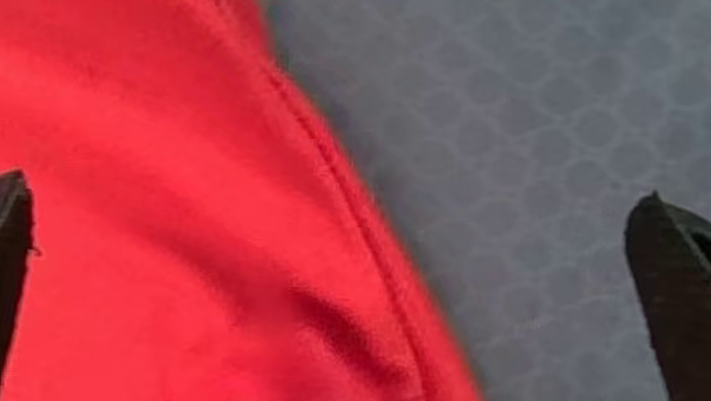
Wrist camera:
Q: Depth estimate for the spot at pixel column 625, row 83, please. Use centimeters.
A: 15.2 cm
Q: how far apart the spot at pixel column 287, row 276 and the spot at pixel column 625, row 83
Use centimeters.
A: 6.4 cm
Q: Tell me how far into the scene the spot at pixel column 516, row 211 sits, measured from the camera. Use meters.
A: 0.152 m
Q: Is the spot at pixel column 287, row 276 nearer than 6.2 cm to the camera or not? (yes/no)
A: No
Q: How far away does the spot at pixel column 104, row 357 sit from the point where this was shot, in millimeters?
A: 162 mm
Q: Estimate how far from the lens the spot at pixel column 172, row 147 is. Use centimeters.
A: 16.1 cm
